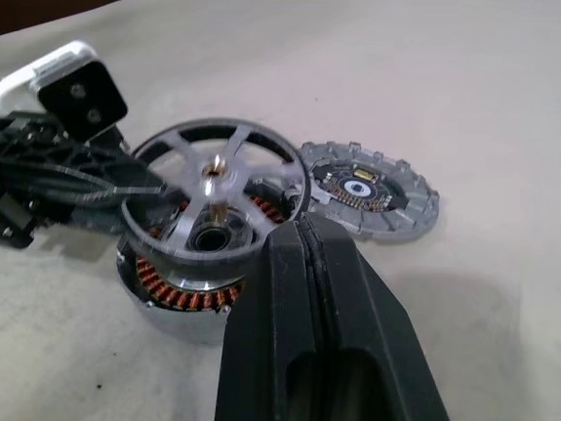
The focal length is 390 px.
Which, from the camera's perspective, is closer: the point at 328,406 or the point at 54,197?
the point at 328,406

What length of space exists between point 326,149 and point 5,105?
0.174m

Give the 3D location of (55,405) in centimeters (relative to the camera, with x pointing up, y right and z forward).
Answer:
(-8.2, -9.5, 15.9)

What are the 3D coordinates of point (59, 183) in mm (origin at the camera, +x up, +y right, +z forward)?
(11, -88, 149)

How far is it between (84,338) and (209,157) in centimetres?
10.6

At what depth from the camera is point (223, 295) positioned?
0.152 m

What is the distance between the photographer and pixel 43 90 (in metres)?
0.171

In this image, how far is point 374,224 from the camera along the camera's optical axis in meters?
0.203

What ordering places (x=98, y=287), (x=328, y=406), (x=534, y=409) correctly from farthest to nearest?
(x=98, y=287)
(x=534, y=409)
(x=328, y=406)

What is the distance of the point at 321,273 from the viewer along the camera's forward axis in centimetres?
7.0

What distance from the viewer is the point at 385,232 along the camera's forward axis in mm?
200

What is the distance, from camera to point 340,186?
0.739 feet

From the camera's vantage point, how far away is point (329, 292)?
0.066 meters

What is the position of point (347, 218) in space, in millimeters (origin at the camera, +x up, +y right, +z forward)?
(-4, 35, 204)

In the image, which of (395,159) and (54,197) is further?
(395,159)

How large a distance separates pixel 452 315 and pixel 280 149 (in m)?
0.105

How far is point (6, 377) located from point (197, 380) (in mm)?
87

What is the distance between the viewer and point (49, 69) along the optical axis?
175 mm

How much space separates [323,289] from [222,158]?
0.336ft

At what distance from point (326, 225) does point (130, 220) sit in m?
0.093

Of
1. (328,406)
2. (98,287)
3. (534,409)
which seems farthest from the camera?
(98,287)

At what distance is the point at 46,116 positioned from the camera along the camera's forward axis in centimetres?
17.3

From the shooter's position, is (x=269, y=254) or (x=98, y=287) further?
(x=98, y=287)
